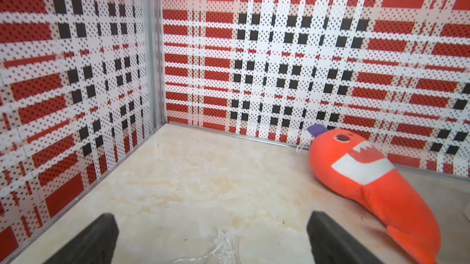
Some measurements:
To center the gripper on the orange shark plush located at (350, 166), go left or right?
right
remaining end effector advance to the orange shark plush located at (350, 166)? Measure in centimeters. Round it. Digits only.
18
